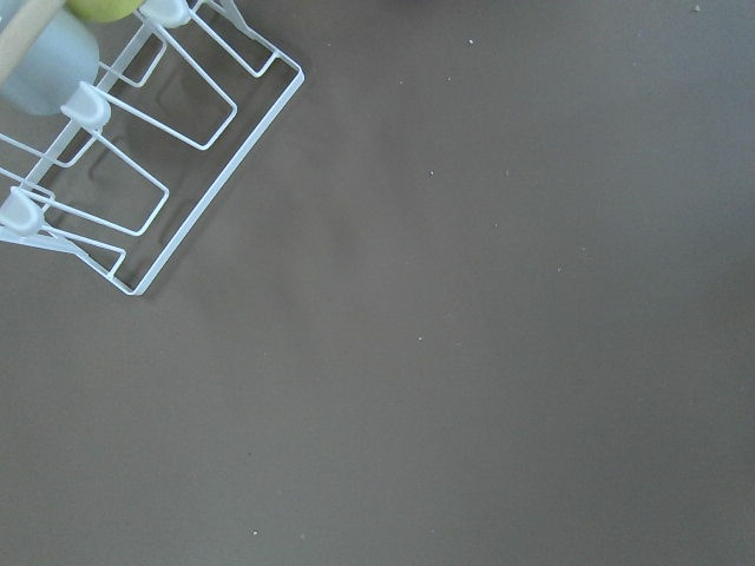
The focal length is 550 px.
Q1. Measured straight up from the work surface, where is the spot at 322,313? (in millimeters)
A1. 0 millimetres.

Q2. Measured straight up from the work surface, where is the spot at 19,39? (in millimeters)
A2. 174 millimetres.

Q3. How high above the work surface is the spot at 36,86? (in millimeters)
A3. 108 millimetres.

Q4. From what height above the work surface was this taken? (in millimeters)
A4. 438 millimetres.

